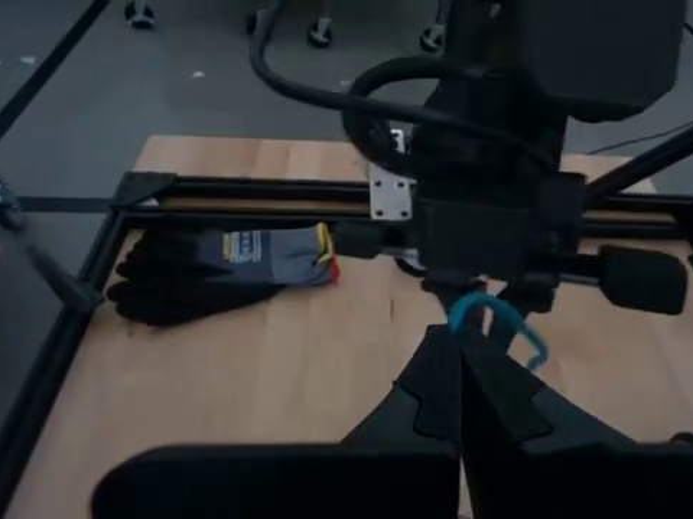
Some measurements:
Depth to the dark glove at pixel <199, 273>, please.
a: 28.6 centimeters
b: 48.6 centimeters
b: 48.6 centimeters

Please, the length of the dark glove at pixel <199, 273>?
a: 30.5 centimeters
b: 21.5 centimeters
b: 21.5 centimeters

